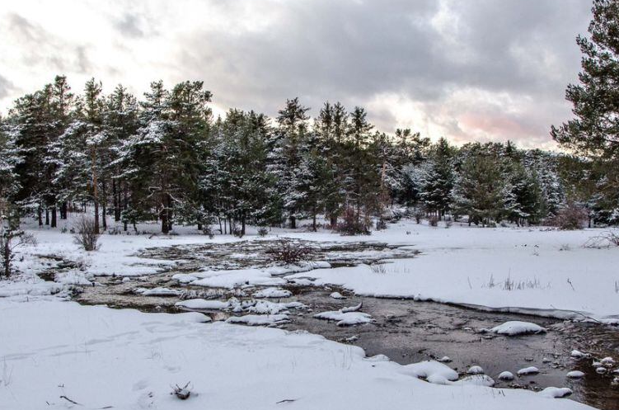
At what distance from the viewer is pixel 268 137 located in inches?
1961

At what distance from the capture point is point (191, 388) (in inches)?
143

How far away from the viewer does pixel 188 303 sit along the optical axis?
805 centimetres

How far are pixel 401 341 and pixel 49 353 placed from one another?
4.67 m

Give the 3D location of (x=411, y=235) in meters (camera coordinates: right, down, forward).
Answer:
(7.78, 2.36, 30.48)

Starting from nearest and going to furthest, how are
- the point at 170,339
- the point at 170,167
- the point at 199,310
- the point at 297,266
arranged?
the point at 170,339 → the point at 199,310 → the point at 297,266 → the point at 170,167

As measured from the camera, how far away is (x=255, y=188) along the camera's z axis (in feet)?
109

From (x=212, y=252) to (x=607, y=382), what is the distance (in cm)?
1611

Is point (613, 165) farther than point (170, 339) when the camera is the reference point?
Yes

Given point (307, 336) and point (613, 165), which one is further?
point (613, 165)

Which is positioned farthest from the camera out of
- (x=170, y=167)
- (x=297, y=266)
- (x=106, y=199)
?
(x=106, y=199)

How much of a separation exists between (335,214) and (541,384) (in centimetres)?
3423

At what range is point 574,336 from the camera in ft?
19.0

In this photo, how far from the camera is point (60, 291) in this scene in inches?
355

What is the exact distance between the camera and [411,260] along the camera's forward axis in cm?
1428

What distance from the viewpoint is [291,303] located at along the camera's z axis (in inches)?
319

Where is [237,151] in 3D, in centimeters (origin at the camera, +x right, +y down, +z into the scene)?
(-592, -437, 3353)

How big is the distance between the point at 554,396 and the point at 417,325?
9.94ft

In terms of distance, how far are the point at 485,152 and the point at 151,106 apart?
46.0 m

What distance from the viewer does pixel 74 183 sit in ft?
114

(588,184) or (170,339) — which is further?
(588,184)

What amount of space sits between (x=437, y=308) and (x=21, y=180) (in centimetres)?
4096

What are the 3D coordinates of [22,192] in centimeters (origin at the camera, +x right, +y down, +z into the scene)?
(-2670, -110, 3730)
